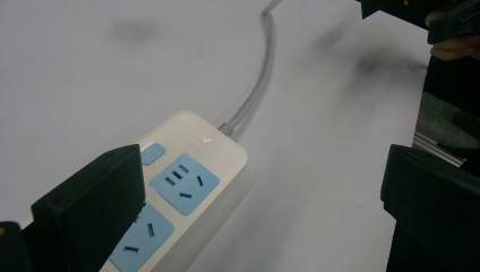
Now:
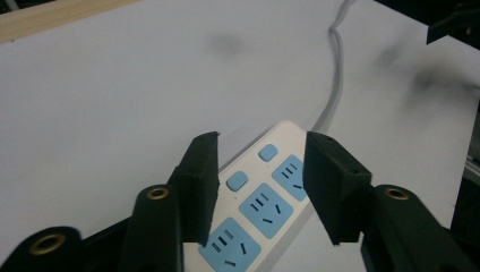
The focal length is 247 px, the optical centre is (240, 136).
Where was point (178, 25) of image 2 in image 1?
[75, 12]
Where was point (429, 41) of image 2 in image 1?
[364, 17]
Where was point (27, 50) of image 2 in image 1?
out of view
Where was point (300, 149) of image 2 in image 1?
[199, 145]
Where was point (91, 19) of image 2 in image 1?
out of view
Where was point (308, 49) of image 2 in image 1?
[236, 34]
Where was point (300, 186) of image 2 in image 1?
[189, 195]
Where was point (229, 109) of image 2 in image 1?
[124, 104]
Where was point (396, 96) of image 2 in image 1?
[336, 80]
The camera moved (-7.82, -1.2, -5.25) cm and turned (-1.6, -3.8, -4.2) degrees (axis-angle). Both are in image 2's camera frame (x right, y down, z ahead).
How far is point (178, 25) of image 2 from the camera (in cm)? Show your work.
In image 1: (75, 12)
Lens distortion: small
With the camera's turn undone = (75, 12) rotated by (1.6, 3.8, 4.2) degrees = (105, -3)
Parallax in x = 105 - 178 = -73 px
Pixels from centre = 105 - 240 = -135 px
Depth = (focal length · move right - pixels from centre · move ahead) / parallax = (247 · (-7.82) - (-135) · (-5.25)) / (-73) = (-1931.54 - 708.75) / (-73) = -2640.29 / (-73) = 36.2 cm
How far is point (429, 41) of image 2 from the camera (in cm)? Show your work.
In image 1: (364, 17)
Lens distortion: small
With the camera's turn undone = (364, 17) rotated by (1.6, 3.8, 4.2) degrees = (396, 14)
Parallax in x = 396 - 429 = -33 px
Pixels from centre = 396 - 240 = 156 px
Depth = (focal length · move right - pixels from centre · move ahead) / parallax = (247 · (-7.82) - 156 · (-5.25)) / (-33) = (-1931.54 - (-819)) / (-33) = -1112.54 / (-33) = 33.7 cm
